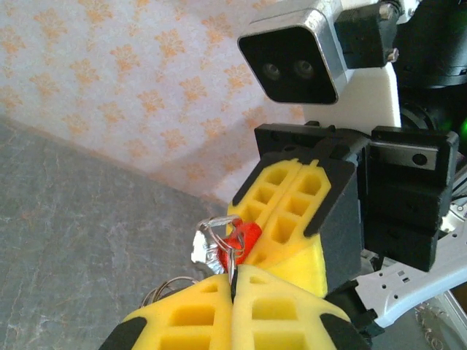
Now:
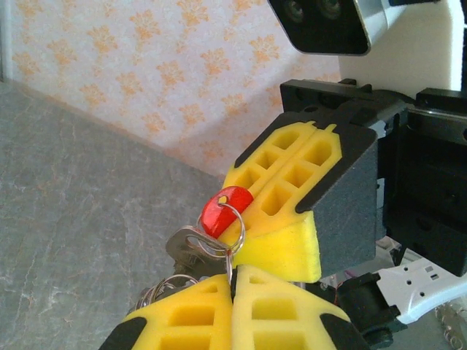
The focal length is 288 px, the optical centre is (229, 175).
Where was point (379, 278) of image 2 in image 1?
[357, 284]
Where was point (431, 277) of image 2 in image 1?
[403, 280]
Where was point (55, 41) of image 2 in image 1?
[37, 74]
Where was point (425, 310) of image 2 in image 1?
[400, 312]
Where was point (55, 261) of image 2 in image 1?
[42, 289]
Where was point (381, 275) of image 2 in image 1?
[359, 281]
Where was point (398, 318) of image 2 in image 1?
[375, 321]
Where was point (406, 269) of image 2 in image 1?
[380, 274]
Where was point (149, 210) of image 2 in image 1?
[135, 233]
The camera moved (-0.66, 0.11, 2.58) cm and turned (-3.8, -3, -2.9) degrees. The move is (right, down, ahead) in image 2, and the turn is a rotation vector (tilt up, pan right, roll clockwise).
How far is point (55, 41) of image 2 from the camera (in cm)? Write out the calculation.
Match in image 1: (37, 74)
Lens distortion: small
With the camera's turn undone = (37, 74) rotated by (3.8, 3, 2.9) degrees = (59, 46)
Parallax in y = 46 - 41 = 5 px, too small to triangulate
Depth ≈ 56.2 cm
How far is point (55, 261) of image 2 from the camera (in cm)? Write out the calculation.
Match in image 1: (42, 289)
Lens distortion: small
With the camera's turn undone = (42, 289) rotated by (3.8, 3, 2.9) degrees = (62, 256)
Parallax in x = 62 - 55 = 7 px, too small to triangulate
Depth ≈ 37.8 cm
